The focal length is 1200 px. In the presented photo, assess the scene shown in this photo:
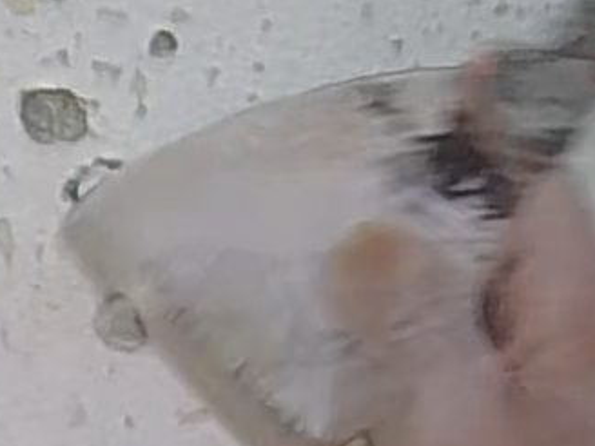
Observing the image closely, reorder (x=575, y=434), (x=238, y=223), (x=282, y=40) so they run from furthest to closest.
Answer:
(x=282, y=40)
(x=238, y=223)
(x=575, y=434)

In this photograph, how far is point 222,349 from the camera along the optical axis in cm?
31.0

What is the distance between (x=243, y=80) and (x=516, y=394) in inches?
4.39

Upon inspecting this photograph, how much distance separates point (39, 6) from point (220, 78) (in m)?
0.050

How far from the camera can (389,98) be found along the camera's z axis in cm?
27.8

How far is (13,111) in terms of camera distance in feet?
0.961

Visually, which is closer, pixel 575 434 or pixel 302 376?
pixel 575 434

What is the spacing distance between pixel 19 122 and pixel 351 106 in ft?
0.264

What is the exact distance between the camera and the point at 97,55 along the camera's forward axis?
11.86 inches

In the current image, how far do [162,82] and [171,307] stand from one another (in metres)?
0.057

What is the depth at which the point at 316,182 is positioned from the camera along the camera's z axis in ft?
0.950

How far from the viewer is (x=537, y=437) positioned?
0.267 metres

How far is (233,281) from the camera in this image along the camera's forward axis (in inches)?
11.87

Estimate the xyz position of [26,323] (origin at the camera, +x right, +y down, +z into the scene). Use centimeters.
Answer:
(-6.7, 2.5, 30.3)

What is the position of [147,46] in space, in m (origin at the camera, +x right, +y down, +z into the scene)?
(-0.038, -0.045, 0.307)

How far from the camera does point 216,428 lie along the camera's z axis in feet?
1.091

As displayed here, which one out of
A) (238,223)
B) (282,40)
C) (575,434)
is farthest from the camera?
(282,40)

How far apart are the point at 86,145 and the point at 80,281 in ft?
0.113

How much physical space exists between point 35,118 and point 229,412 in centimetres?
9.7

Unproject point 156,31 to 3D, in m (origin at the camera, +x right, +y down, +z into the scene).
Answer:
(-0.035, -0.048, 0.308)

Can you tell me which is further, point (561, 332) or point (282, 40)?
point (282, 40)

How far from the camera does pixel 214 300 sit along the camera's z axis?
0.304 metres
